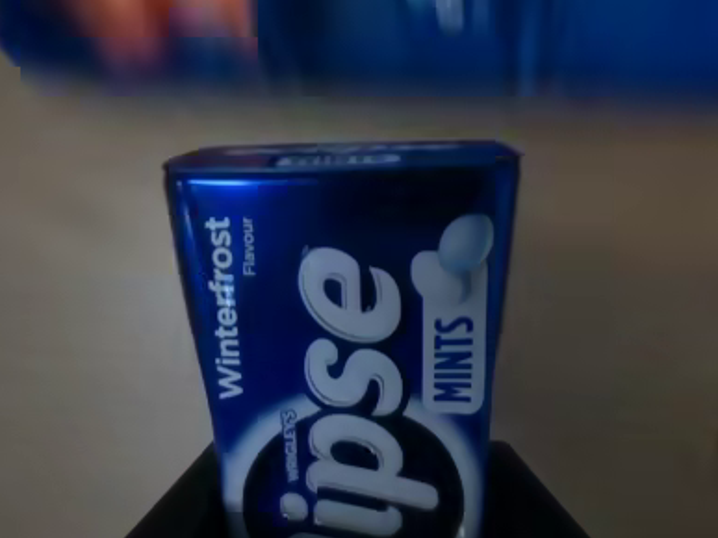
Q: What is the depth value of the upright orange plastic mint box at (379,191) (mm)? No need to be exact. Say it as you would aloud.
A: not visible
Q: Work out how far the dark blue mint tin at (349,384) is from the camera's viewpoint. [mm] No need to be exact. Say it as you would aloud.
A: sixty-five millimetres
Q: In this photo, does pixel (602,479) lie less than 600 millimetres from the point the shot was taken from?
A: yes
